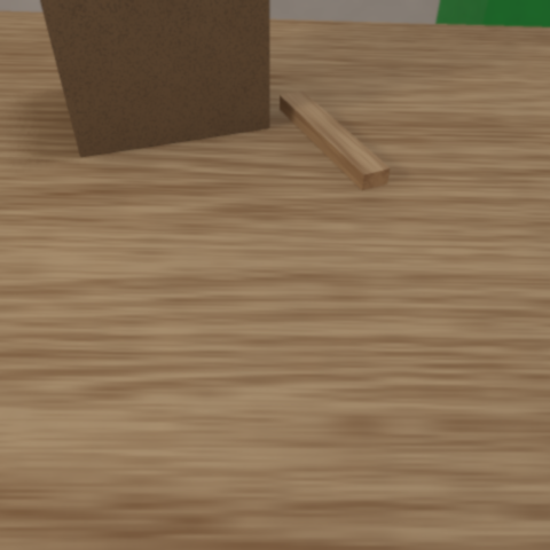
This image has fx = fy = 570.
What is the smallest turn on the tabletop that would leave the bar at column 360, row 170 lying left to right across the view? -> Roughly 65 deg.
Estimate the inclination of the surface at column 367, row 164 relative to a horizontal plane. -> Roughly 0 deg.
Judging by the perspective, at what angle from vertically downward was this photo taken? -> Roughly 48 deg.
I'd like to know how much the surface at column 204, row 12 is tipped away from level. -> Roughly 90 deg.
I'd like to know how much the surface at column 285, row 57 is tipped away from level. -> Roughly 0 deg.
